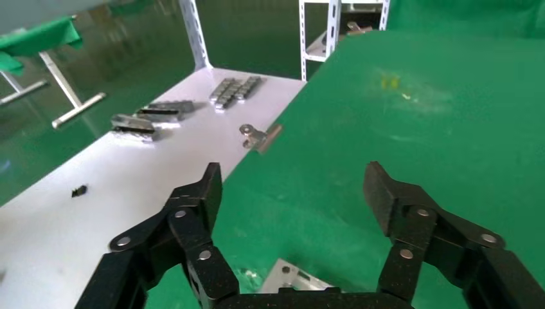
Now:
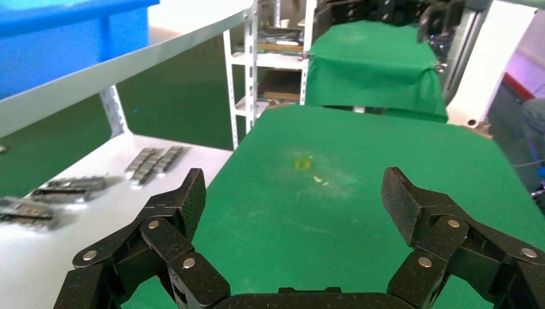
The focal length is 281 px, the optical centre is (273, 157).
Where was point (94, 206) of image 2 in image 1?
[185, 124]
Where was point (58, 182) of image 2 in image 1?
[155, 104]
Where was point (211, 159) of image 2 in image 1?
[288, 88]
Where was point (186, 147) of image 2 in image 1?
[263, 78]
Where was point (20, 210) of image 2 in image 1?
[130, 125]
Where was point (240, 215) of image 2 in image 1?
[325, 125]
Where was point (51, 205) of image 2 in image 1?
[152, 121]
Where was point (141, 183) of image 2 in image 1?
[224, 107]
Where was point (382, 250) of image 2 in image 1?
[481, 162]
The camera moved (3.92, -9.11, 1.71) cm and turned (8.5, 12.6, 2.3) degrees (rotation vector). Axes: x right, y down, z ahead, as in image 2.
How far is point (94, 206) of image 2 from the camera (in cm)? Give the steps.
Same point in image 1: (185, 124)
Lens distortion: small
Without the rotation = (185, 124) rotated by (-8.5, -12.6, -2.3) degrees = (111, 170)
Parallax in y = 170 - 206 = -36 px
Pixels from centre = 170 - 157 = 13 px
Depth = (focal length · move down - pixels from centre · move ahead) / parallax = (281 · (-9.11) - 13 · 1.71) / (-36) = (-2559.91 - 22.23) / (-36) = -2582.14 / (-36) = 71.7 cm
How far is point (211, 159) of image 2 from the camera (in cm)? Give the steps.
Same point in image 1: (288, 88)
Lens distortion: small
Without the rotation = (288, 88) rotated by (-8.5, -12.6, -2.3) degrees = (224, 131)
Parallax in y = 131 - 159 = -28 px
Pixels from centre = 131 - 157 = -26 px
Depth = (focal length · move down - pixels from centre · move ahead) / parallax = (281 · (-9.11) - (-26) · 1.71) / (-28) = (-2559.91 - (-44.46)) / (-28) = -2515.45 / (-28) = 89.8 cm
